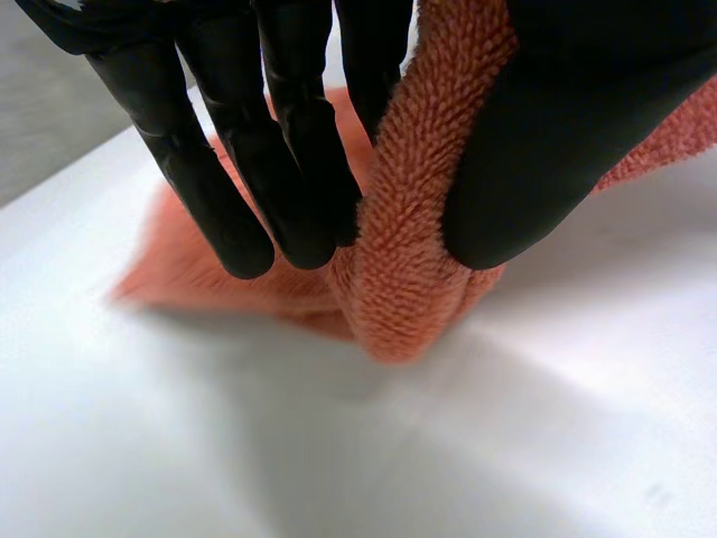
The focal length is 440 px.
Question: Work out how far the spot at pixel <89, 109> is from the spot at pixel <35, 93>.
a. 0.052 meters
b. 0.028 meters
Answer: a. 0.052 meters

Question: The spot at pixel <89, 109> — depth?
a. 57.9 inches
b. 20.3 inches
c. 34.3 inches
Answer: b. 20.3 inches

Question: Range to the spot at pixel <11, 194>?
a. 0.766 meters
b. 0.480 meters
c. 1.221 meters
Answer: b. 0.480 meters

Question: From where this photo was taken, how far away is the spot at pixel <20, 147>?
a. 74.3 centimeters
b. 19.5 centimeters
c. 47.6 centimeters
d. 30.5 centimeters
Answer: c. 47.6 centimeters

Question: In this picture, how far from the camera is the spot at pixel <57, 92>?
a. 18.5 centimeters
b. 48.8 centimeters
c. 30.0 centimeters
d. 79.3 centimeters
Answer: b. 48.8 centimeters

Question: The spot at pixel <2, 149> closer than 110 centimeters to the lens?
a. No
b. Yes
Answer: b. Yes

